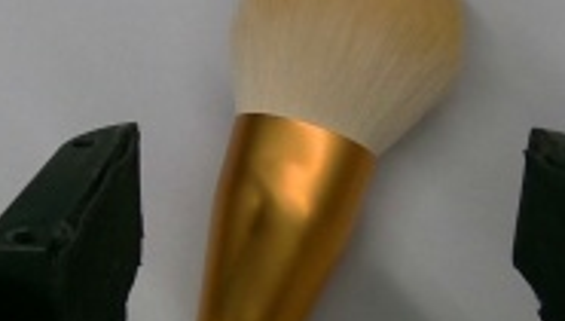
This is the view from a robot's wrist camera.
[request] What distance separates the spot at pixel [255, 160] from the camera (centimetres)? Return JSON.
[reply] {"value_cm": 13.1}
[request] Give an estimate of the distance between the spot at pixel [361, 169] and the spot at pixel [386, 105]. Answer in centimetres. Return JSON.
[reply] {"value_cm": 1.3}
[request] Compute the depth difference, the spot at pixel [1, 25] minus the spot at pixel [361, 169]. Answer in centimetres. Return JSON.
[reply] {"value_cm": 3.5}
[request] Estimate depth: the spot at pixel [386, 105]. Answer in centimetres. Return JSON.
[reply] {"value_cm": 13.0}
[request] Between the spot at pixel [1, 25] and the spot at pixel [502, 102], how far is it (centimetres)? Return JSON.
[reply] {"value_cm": 12.5}
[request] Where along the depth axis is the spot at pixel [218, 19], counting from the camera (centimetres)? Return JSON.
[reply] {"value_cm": 16.3}
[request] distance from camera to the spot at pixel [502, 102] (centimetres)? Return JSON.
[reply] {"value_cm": 15.2}
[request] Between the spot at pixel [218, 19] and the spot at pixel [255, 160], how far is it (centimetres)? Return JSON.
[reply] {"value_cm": 4.9}
